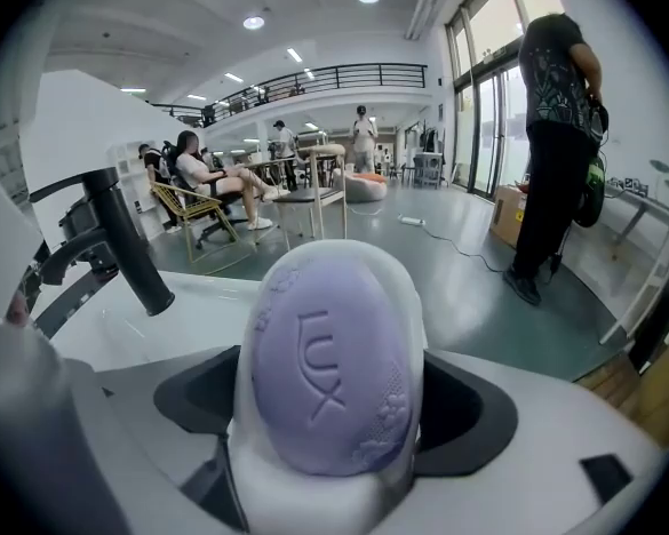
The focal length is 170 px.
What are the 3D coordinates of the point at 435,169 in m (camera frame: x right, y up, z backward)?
(2.231, 2.150, -3.241)

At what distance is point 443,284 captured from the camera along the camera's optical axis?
88.5cm

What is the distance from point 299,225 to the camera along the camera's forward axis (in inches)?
69.38

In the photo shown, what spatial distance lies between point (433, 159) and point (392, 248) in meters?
3.348

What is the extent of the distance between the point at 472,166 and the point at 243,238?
436.6cm

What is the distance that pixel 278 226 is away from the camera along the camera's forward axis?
179.2 cm

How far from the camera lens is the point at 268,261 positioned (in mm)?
1217

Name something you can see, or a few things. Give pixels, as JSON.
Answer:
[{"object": "white soap dish", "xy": [407, 278]}, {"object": "purple soap bar", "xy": [326, 364]}]

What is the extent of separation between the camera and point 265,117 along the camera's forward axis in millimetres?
4153

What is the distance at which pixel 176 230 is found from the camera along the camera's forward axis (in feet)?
7.781

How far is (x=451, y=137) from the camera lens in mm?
3131

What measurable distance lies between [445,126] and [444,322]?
15.599 feet

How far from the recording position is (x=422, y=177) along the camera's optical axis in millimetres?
3406

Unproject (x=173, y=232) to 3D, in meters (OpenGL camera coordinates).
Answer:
(-2.772, 0.598, -2.302)

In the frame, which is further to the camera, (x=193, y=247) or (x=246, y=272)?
(x=193, y=247)

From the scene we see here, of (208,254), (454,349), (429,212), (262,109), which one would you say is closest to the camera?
(454,349)

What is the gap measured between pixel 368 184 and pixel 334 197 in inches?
56.55

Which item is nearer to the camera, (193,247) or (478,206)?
(193,247)
